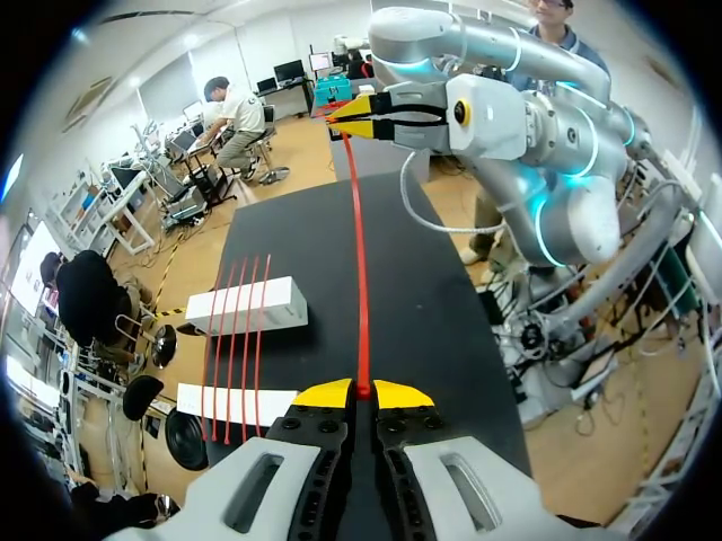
Input: Can you tell me whether the spot at x=537, y=165 or the spot at x=252, y=109 is closer to the camera?
Output: the spot at x=537, y=165
Input: depth from camera for the spot at x=323, y=200
Use millimetres.
Output: 772 mm
Input: Camera distance of the spot at x=243, y=344 in millimetres?
Output: 500 mm
Input: Tell me how far it is between the spot at x=186, y=228 and the spot at x=416, y=108. Use millimetres.
Output: 2893 mm
